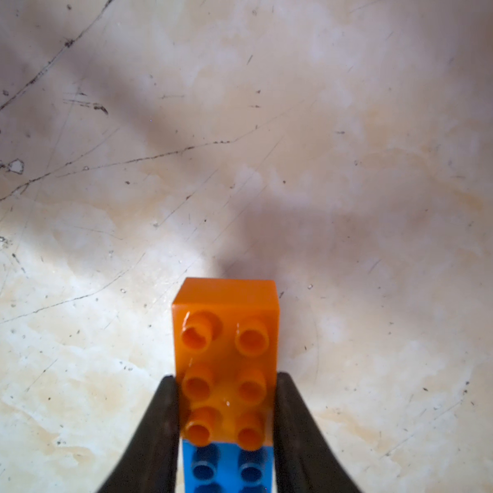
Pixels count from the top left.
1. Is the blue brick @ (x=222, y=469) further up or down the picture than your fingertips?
Down
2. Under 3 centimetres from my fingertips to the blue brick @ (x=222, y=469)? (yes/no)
Yes
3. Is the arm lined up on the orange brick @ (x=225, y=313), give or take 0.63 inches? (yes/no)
No
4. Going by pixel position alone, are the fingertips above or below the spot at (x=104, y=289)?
Below
